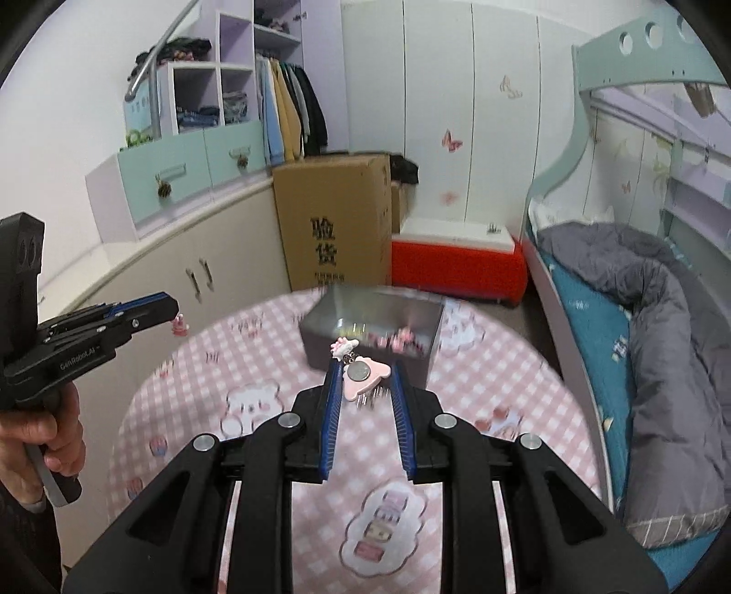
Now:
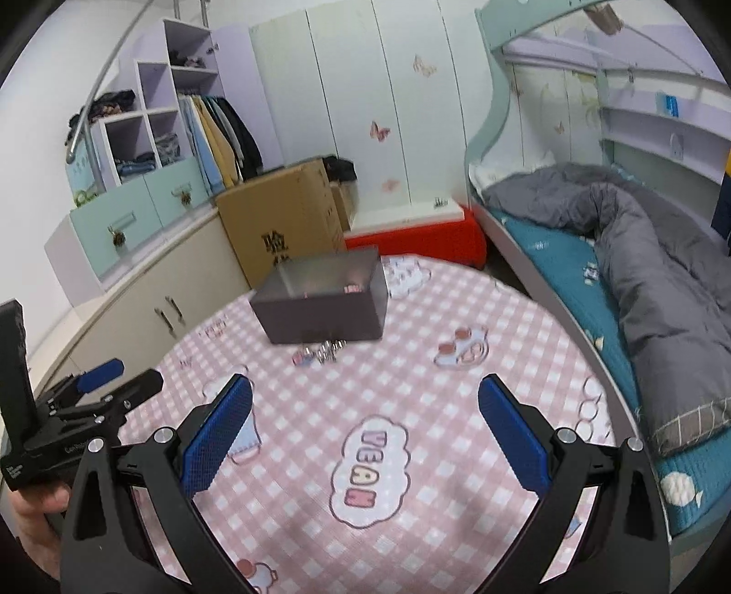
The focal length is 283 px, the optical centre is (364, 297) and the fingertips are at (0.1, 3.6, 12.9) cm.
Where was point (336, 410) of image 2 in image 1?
[365, 462]
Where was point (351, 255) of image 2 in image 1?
[411, 297]
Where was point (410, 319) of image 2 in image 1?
[455, 383]
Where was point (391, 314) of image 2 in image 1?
[437, 371]
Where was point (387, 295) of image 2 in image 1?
[436, 347]
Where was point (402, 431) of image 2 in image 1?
[422, 500]
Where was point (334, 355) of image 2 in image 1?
[372, 402]
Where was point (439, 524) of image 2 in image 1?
[431, 586]
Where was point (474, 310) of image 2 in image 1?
[517, 390]
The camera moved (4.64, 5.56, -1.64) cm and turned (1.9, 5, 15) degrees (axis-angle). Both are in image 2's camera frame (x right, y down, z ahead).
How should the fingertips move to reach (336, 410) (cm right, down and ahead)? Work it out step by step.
In image 1: (365, 462)
Lens distortion: too large to triangulate
Depth ~ 24.1 cm
Right of the camera ~ -2.5 cm
Down from the camera ~ 10.2 cm
Offset = (right, down, depth) - fingertips = (-2.5, 10.2, 24.1) - (0.1, 3.6, 12.9) = (-2.6, 6.6, 11.2) cm
Would the fingertips close on that exact spot? no
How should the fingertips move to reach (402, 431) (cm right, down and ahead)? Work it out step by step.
In image 1: (422, 500)
Lens distortion: too large to triangulate
Depth ~ 21.0 cm
Right of the camera ~ 3.1 cm
Down from the camera ~ 10.8 cm
Offset = (right, down, depth) - fingertips = (3.1, 10.8, 21.0) - (0.1, 3.6, 12.9) = (3.0, 7.2, 8.1) cm
Would the fingertips close on that exact spot? no
